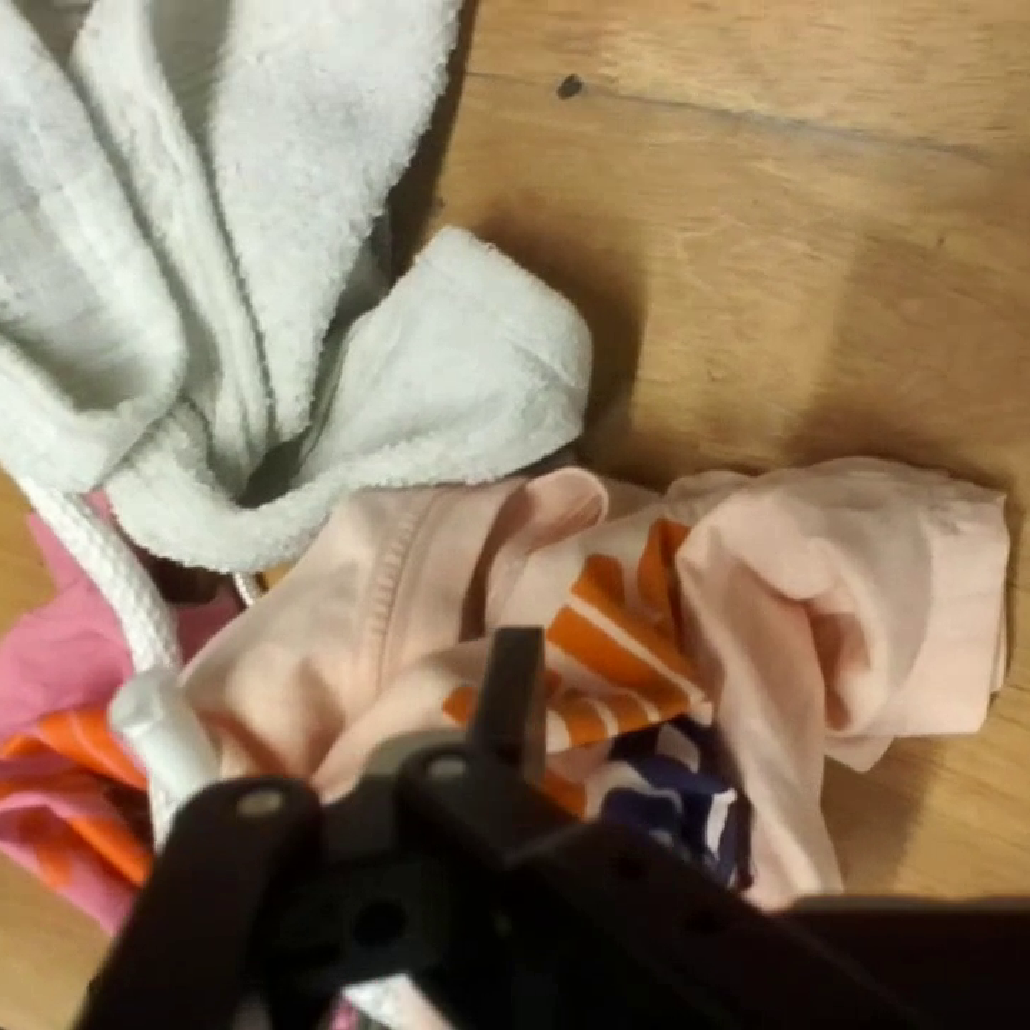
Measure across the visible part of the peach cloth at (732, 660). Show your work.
Physical size ≈ 16.4 cm
Edge pixels: (302, 557), (981, 721)
Size in pixels = √((981 - 302)² + (721 - 557)²) = 699 px
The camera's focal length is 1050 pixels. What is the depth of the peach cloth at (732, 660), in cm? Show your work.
Depth = focal length × physical size / size in pixels = 1050 × 16.4 / 699 = 24.6 cm
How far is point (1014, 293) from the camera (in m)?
0.228
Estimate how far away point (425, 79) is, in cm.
25.0
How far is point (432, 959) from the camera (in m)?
0.115
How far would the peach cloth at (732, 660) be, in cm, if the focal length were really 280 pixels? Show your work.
Depth = focal length × physical size / size in pixels = 280 × 16.4 / 699 = 6.6 cm
